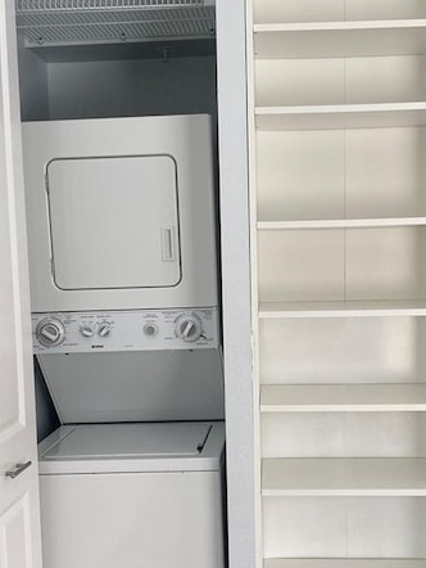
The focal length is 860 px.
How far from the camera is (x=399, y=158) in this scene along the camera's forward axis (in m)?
2.73

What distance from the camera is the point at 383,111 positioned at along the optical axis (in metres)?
2.36

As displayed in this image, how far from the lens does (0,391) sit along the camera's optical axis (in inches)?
82.1

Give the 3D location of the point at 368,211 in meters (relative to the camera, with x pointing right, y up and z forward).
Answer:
(0.50, 0.23, 2.74)

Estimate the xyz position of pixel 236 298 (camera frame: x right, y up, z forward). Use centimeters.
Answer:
(6, -4, 227)

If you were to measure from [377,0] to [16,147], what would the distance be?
122cm

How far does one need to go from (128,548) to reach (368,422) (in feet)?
2.90

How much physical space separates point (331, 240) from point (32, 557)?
1321 mm

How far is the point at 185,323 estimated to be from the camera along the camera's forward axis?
8.26 feet

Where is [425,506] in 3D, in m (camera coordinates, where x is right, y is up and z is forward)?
(0.70, -0.73, 2.77)

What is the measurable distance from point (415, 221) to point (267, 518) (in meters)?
1.11

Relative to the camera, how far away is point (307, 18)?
2714 mm

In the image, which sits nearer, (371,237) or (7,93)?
(7,93)

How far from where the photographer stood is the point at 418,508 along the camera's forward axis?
2.77 meters

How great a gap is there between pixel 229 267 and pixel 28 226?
2.21 feet

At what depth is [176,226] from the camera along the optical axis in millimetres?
2528

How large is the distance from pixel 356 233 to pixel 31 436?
47.1 inches

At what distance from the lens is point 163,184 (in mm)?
2530

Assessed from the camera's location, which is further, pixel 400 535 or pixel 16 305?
pixel 400 535

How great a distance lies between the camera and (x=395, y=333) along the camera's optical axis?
9.08 feet
